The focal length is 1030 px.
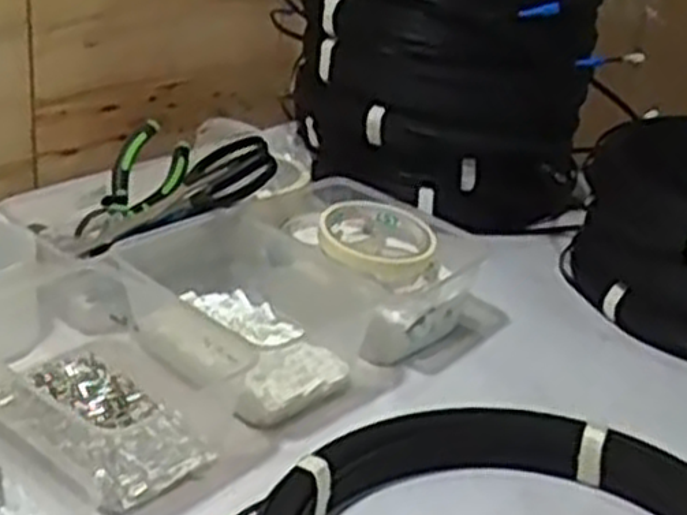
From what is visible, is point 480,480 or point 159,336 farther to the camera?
point 159,336

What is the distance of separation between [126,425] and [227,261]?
19.3cm

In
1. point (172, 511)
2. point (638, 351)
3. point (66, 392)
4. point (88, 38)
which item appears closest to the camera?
point (172, 511)

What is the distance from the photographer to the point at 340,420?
68.8 centimetres

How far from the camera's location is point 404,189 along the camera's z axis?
0.927m

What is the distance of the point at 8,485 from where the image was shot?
1.970 feet

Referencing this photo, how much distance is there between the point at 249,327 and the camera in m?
0.756

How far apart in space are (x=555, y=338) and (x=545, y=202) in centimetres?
16.5

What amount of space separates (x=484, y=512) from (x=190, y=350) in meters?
0.222

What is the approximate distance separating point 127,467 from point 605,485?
11.22 inches

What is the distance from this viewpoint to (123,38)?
112.9 cm

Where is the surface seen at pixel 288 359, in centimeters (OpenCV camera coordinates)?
(-3.7, 6.9, 70.2)

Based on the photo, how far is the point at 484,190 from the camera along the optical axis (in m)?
0.918

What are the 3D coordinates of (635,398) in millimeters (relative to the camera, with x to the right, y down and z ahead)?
(206, 99, 731)

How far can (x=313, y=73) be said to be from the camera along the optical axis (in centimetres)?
94.8

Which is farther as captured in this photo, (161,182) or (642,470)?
(161,182)

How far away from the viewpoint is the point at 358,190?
0.860 m

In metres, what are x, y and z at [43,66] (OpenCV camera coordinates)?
(-0.308, -0.196, 1.061)

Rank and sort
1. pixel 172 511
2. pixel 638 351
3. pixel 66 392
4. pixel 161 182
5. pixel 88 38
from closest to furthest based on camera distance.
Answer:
1. pixel 172 511
2. pixel 66 392
3. pixel 638 351
4. pixel 161 182
5. pixel 88 38

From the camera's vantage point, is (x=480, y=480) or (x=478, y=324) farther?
(x=478, y=324)

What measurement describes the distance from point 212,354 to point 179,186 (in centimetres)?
18.9

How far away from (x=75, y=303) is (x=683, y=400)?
437mm

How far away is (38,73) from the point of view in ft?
3.481
